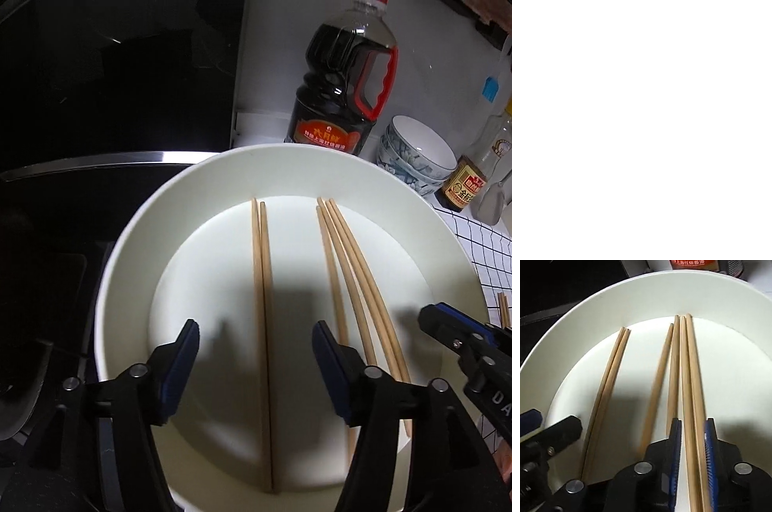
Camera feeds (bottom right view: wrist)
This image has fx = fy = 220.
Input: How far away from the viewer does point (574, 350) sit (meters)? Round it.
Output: It's about 0.26 m away.
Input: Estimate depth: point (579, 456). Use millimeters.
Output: 206 mm or so.
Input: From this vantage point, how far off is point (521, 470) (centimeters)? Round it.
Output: It's 9 cm away.
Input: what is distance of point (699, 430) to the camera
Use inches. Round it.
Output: I'd estimate 6 in.
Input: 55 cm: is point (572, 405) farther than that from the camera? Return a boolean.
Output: false
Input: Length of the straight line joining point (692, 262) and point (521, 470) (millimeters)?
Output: About 251 mm apart.
